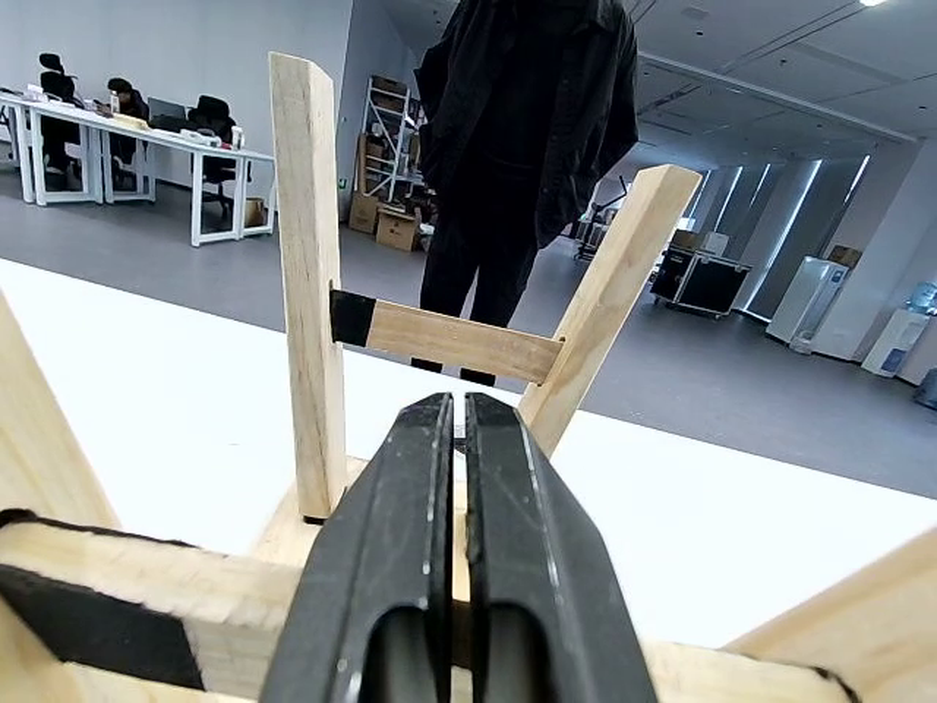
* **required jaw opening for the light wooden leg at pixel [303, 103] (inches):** 1.0
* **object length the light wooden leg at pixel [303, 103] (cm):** 19.7
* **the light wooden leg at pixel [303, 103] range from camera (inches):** 6.7
